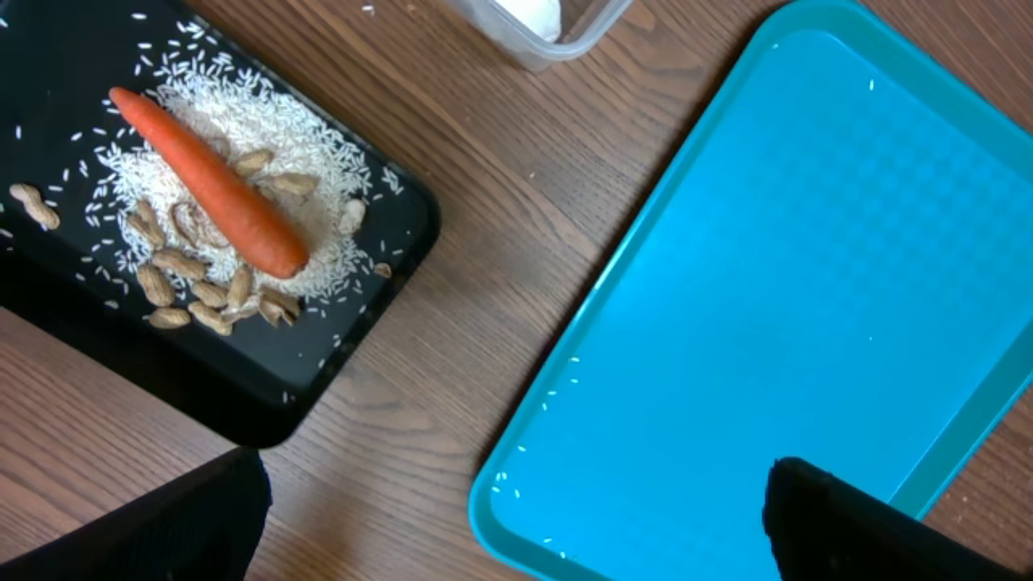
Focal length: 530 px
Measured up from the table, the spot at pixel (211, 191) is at 0.031 m.
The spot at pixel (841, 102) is 0.000 m above the table.
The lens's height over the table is 0.325 m.
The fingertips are 0.240 m off the table.
